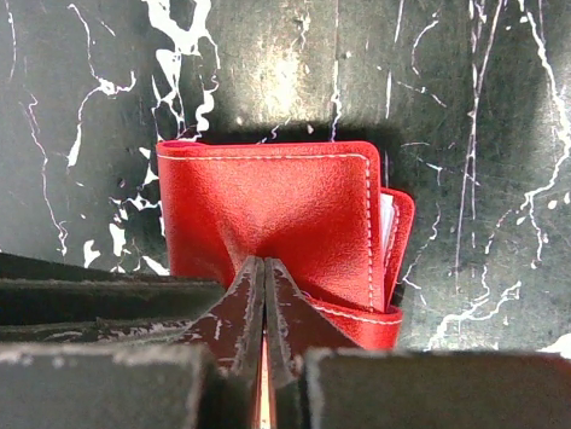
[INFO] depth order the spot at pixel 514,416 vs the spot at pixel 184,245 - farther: The spot at pixel 184,245
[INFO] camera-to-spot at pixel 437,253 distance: 0.144 metres
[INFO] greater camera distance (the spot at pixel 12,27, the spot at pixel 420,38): The spot at pixel 12,27
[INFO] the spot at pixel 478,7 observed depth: 0.115 metres
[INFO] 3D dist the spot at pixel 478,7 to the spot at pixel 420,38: 0.015 metres
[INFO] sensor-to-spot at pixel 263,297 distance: 0.109 metres
